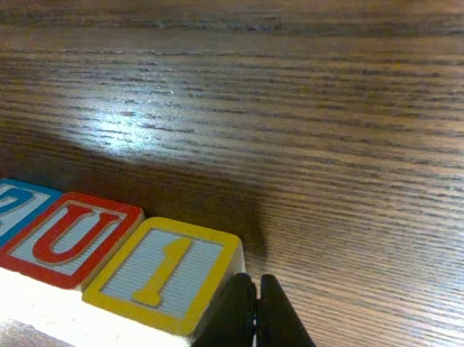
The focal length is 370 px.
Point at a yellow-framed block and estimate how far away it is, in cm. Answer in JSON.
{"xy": [129, 309], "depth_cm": 8.1}
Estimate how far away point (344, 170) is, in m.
0.075
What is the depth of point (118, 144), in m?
0.096
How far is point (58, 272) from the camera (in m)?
0.089
